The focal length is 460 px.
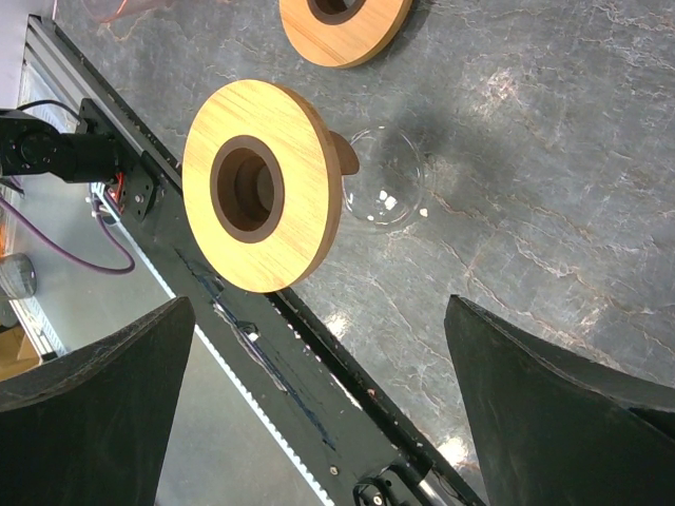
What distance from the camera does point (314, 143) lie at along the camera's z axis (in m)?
0.224

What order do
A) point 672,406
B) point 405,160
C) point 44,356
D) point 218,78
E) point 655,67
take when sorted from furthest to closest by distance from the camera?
point 44,356, point 218,78, point 405,160, point 655,67, point 672,406

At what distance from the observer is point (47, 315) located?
843 millimetres

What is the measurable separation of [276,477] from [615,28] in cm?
50.9

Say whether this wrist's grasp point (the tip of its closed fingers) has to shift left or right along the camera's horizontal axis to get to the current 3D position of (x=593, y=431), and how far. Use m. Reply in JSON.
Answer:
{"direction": "right", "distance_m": 0.046}

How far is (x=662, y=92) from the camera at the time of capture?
10.12 inches

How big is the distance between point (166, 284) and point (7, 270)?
514 millimetres

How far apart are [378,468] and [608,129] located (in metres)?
0.335

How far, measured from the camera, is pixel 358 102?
372mm

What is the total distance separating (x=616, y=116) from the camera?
0.271 meters

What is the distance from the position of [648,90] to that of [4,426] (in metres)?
0.321

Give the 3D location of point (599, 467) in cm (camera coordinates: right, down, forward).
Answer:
(3.9, 3.2, 6.9)

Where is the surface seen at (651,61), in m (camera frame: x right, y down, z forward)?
(0.176, -0.107, 0.258)

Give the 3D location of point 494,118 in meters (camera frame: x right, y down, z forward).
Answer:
(0.106, -0.092, 0.312)

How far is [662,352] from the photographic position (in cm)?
27.7

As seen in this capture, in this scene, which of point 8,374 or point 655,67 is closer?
point 655,67

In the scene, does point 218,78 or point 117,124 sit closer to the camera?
point 218,78

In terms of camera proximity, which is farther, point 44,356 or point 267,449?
point 44,356

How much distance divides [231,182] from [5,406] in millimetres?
221

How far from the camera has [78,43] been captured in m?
0.621

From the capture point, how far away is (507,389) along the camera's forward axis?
10.2cm

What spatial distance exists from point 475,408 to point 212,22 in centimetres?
46.3

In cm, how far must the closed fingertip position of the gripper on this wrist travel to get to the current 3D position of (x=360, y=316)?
26.2

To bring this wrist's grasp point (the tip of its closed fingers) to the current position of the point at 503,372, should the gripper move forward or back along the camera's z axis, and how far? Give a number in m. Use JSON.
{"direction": "back", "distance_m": 0.045}

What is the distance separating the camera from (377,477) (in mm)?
421

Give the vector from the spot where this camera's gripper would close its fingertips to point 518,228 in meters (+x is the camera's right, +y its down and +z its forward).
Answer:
(0.130, -0.035, 0.166)

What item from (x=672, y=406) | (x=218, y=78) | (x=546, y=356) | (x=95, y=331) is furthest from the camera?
(x=95, y=331)
